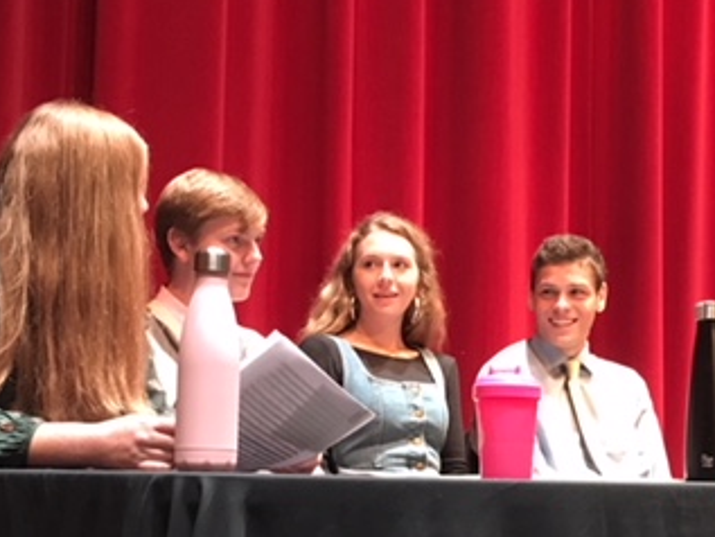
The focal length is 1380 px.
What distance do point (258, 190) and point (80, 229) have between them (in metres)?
2.07

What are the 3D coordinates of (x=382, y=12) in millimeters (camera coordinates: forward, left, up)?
(3889, -71, 712)

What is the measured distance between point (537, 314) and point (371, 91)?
102 cm

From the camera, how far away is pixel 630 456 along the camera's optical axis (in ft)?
9.35

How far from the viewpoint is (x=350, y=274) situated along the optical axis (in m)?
2.92

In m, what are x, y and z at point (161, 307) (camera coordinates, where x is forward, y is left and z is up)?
(2.55, 0.36, -0.07)

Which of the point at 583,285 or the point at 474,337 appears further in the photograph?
the point at 474,337

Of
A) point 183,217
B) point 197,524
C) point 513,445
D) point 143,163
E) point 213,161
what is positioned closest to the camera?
point 197,524

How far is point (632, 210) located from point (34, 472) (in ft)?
9.89

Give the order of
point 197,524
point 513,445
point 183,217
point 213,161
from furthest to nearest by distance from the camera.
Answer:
1. point 213,161
2. point 183,217
3. point 513,445
4. point 197,524

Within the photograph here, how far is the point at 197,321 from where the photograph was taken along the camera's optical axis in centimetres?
125

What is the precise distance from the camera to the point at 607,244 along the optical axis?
160 inches

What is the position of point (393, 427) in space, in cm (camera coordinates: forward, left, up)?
(267, -7, -31)

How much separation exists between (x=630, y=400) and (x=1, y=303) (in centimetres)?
174

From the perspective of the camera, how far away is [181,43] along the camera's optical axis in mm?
3612

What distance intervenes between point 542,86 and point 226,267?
283 cm

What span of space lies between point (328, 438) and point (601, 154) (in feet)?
9.53

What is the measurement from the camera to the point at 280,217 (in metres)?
3.74

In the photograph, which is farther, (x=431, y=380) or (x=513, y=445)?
(x=431, y=380)

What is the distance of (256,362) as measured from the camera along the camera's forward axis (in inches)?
51.0

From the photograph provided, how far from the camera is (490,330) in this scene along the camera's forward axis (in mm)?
3753

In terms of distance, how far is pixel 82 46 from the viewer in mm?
3664

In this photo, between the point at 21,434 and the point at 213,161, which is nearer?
the point at 21,434
